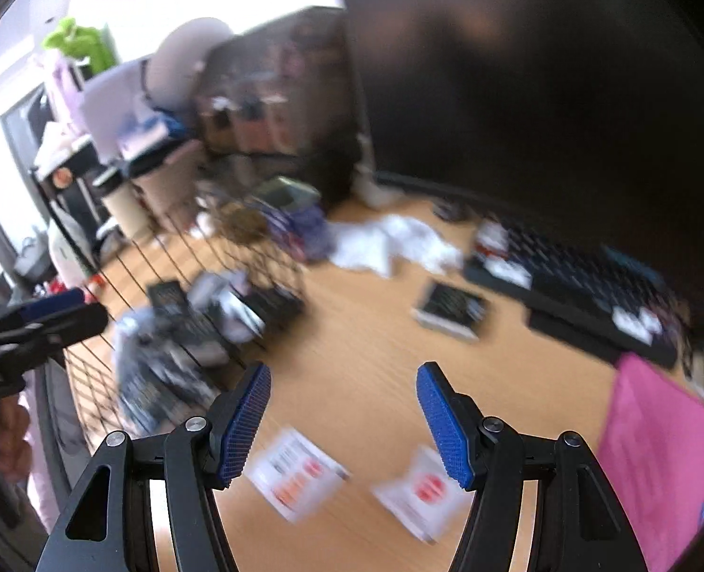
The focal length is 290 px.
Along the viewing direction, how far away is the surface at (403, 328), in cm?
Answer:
I'd estimate 28.4 cm.
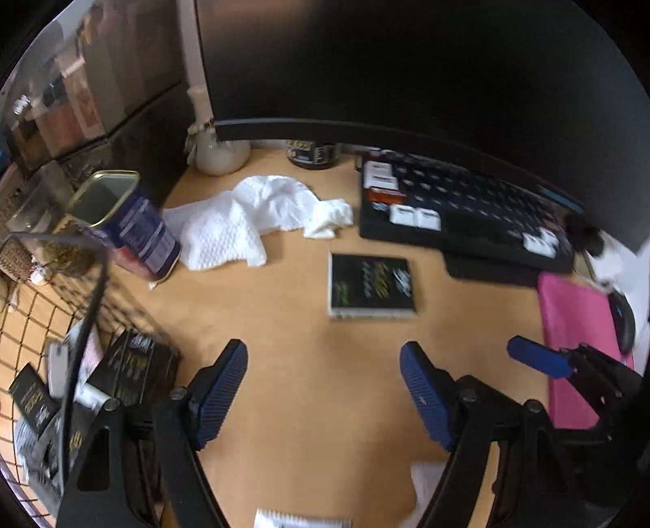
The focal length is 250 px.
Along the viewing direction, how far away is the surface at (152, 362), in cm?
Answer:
I'd estimate 13.0 cm.
